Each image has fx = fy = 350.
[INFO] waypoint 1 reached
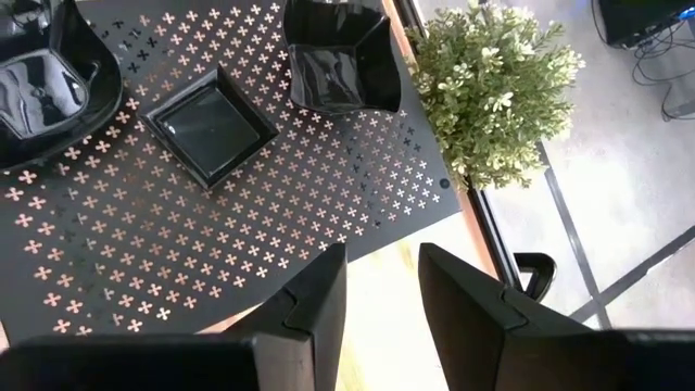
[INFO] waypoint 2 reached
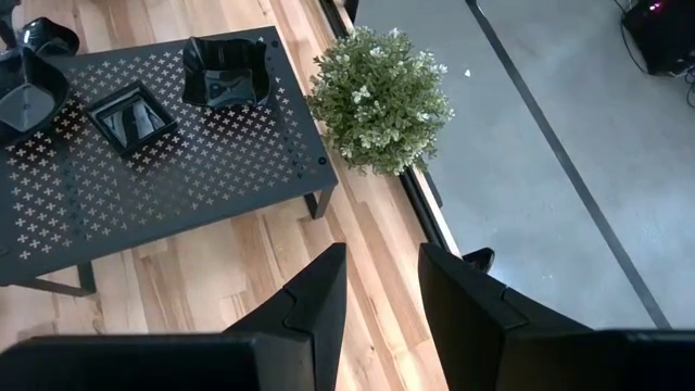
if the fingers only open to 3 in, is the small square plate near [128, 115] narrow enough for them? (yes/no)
Yes.

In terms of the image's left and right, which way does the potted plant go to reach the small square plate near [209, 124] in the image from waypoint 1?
Left.

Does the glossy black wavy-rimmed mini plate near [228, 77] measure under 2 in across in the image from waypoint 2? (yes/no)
No.

